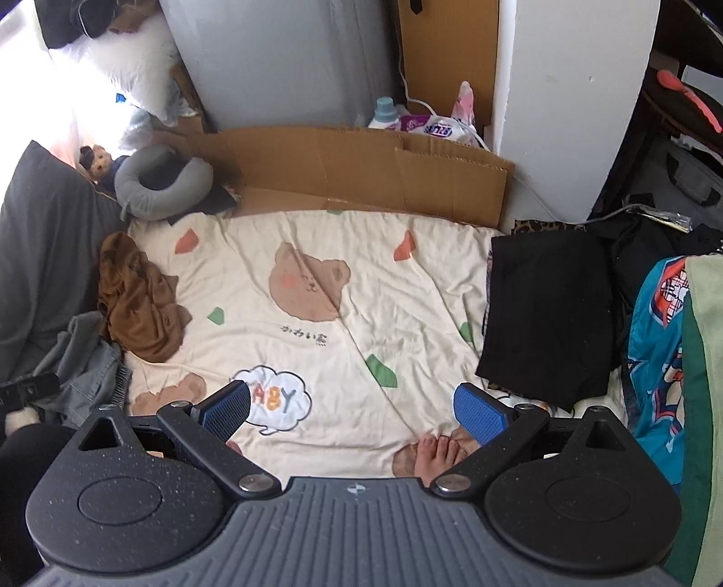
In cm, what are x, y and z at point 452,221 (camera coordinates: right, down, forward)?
(20.4, -19.5, 72.9)

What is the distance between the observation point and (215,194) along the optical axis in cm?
87.1

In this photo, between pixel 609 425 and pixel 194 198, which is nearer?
pixel 609 425

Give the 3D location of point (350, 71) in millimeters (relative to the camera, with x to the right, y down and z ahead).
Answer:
(-24, -503, 593)

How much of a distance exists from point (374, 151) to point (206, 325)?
1.722 ft

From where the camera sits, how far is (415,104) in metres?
0.724

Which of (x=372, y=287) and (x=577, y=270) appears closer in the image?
(x=577, y=270)

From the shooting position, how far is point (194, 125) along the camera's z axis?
0.715 meters

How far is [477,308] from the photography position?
2.041ft

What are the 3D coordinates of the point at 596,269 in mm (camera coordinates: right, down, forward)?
(450, -75, 535)

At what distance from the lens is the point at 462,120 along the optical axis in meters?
0.665

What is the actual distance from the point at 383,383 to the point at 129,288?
2.087ft

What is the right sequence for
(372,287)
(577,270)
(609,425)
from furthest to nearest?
(372,287) → (577,270) → (609,425)

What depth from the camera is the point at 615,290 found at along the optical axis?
57.2 cm

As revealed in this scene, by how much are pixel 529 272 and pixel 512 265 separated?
0.034 metres

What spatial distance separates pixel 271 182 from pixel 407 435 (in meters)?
0.752

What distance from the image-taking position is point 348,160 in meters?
0.722

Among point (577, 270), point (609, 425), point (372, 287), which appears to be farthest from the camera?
point (372, 287)

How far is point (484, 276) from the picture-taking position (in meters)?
0.645

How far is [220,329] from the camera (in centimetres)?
68.7

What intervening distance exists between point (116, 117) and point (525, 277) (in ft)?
3.595

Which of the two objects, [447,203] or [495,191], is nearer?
[495,191]

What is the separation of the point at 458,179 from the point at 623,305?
0.435m
